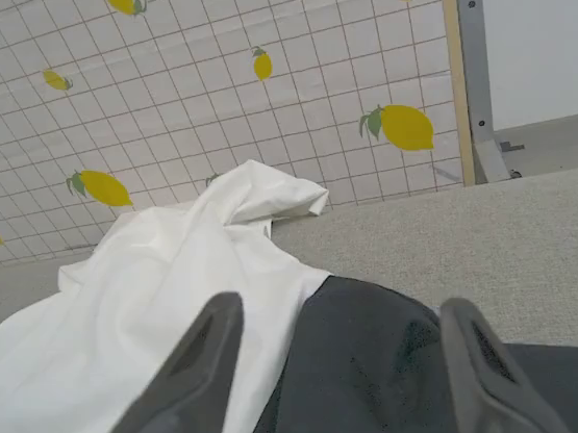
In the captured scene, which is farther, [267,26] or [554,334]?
[267,26]

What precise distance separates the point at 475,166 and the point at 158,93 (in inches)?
22.89

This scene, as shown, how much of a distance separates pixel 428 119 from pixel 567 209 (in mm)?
555

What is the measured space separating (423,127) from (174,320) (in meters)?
0.654

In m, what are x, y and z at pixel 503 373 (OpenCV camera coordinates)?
(0.038, 0.027, 0.085)

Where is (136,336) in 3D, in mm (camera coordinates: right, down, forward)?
(-92, 74, 313)

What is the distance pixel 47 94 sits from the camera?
941 millimetres

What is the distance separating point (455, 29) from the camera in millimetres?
769

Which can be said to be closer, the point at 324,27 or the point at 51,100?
the point at 324,27

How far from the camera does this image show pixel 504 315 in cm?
25.2

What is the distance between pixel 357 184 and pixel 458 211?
1.939 ft

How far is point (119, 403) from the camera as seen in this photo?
276 mm

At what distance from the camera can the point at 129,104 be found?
926mm

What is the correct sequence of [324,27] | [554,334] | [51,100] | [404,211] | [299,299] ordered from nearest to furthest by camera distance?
1. [554,334]
2. [299,299]
3. [404,211]
4. [324,27]
5. [51,100]

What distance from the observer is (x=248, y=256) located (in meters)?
0.360

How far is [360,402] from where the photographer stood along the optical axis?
0.731ft

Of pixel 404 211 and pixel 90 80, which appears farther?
pixel 90 80

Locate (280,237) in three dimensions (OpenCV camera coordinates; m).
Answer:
(-0.005, 0.017, 0.396)

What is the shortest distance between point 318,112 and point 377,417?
71.4 cm

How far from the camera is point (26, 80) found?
931mm

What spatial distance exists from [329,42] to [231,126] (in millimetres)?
225

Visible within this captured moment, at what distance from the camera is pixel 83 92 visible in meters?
0.927

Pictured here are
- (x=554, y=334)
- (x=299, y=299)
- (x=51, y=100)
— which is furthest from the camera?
(x=51, y=100)
